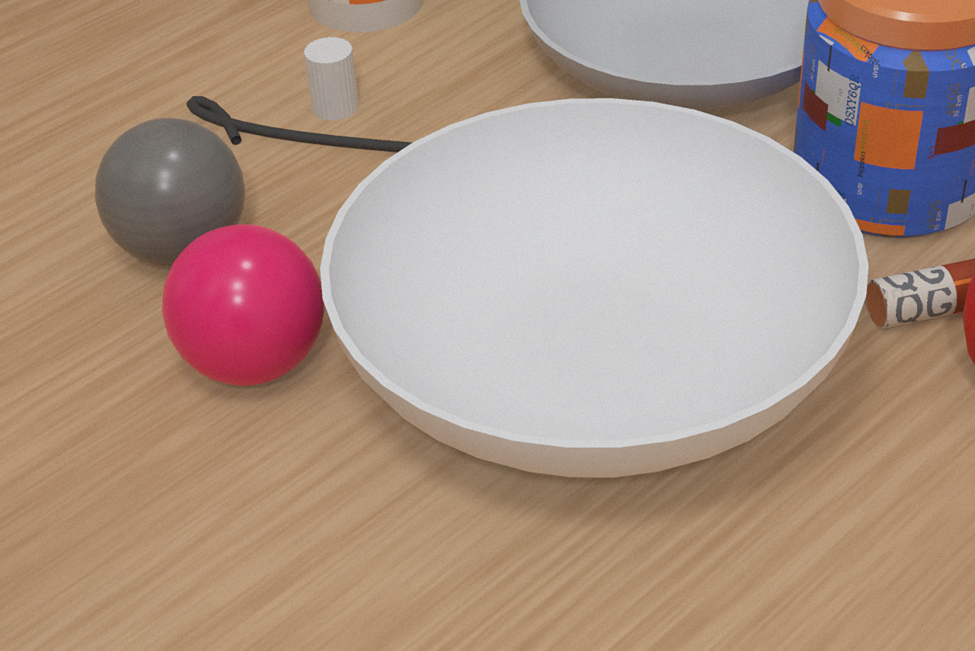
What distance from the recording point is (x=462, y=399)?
57.3 centimetres

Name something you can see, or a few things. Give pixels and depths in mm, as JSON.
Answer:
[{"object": "bowl", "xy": [675, 47], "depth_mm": 738}]

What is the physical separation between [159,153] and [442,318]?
0.121 metres

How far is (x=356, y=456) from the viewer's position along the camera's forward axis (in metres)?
0.563

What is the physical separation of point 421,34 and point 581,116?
0.157 m

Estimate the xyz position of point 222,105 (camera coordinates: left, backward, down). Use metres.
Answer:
(0.117, -0.727, -0.097)

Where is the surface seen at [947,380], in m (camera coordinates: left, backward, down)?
(-0.161, -0.578, 0.019)

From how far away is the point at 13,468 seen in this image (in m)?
0.566

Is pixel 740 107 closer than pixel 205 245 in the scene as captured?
No

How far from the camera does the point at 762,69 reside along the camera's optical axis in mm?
721

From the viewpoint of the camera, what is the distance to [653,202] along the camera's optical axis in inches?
24.89

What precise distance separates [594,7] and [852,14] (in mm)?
194

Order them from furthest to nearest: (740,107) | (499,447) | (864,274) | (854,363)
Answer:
(740,107) → (854,363) → (864,274) → (499,447)

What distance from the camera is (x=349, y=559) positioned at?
0.529m

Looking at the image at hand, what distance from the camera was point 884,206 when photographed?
0.622 metres

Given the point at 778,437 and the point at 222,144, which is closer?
the point at 778,437

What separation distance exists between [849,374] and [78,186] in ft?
1.066

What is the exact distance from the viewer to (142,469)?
563mm
